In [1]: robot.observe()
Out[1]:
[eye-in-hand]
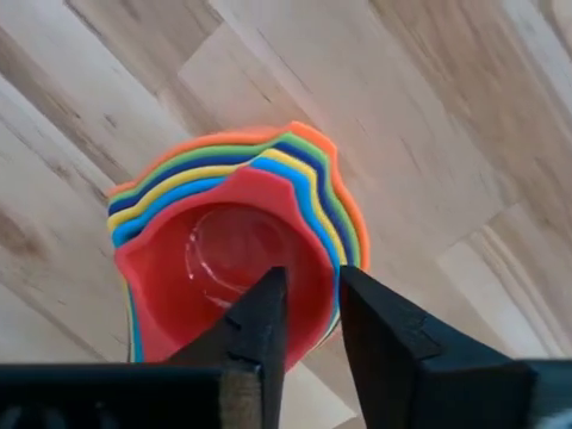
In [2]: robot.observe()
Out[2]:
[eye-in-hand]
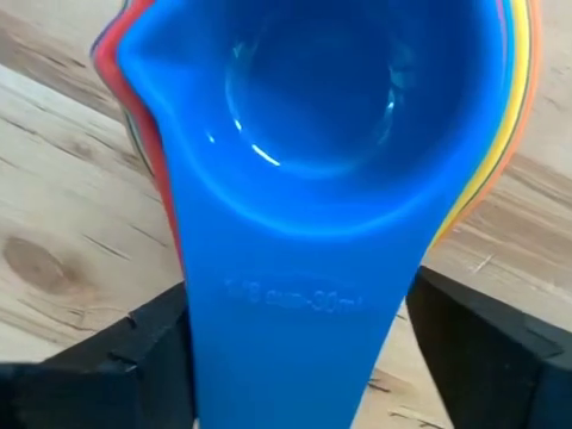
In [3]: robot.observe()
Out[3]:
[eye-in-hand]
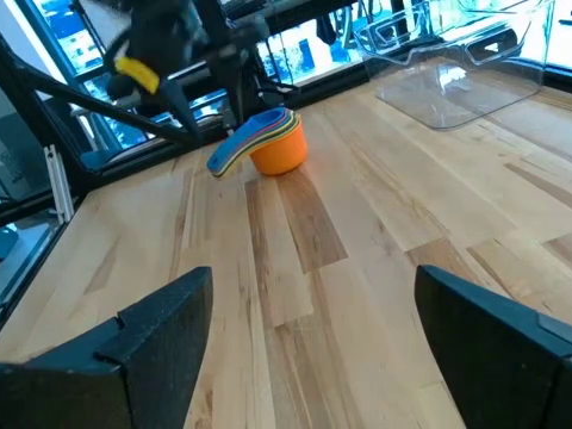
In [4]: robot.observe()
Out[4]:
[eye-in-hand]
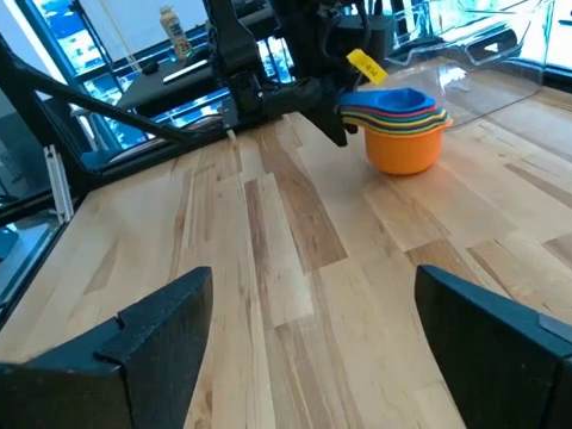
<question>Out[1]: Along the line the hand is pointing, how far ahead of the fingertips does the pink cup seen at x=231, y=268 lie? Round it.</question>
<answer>About 0.02 metres.</answer>
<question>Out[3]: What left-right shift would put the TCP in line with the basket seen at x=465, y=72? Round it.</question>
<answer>Something like 0.21 metres to the right.</answer>
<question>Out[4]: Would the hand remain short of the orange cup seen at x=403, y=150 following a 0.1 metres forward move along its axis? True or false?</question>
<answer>True</answer>
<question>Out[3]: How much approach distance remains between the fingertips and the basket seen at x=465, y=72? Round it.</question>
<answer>Around 0.39 metres to go.</answer>
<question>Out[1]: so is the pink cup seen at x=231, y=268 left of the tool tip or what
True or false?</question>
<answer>True</answer>
